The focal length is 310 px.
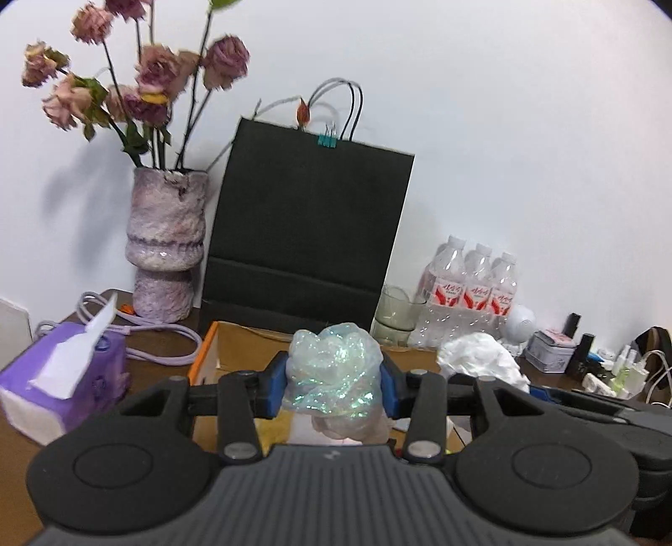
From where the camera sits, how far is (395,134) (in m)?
0.487

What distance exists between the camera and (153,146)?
35.1cm

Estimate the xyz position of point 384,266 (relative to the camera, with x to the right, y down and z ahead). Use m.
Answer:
(0.071, -0.022, 0.431)

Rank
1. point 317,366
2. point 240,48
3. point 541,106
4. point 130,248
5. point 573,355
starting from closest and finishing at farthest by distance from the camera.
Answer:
point 317,366, point 240,48, point 130,248, point 541,106, point 573,355

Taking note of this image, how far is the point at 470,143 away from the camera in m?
0.497

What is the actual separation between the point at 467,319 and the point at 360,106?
1.381ft

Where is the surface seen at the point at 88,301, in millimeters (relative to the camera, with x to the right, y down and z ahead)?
(-404, 31, 401)

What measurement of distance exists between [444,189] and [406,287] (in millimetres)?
196

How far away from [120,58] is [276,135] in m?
0.415

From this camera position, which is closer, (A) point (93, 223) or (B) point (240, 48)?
(B) point (240, 48)

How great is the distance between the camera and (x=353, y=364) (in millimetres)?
131

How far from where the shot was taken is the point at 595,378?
0.511 metres

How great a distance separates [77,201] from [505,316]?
2.955 feet

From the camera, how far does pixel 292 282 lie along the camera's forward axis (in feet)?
1.431

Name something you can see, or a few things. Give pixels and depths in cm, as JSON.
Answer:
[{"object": "crinkly iridescent wrapper", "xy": [334, 375], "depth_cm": 12.8}]

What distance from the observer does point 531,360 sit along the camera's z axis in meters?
0.616

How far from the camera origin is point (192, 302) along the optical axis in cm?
49.2

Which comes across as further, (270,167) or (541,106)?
(541,106)
